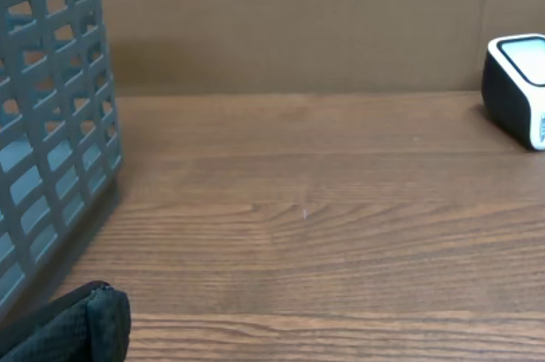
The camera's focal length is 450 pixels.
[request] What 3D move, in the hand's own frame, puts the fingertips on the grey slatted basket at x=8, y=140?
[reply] You'd move 7.3 in left, 1.3 in down and 6.2 in forward.
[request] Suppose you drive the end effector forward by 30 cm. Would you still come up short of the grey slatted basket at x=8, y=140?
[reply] Nope.
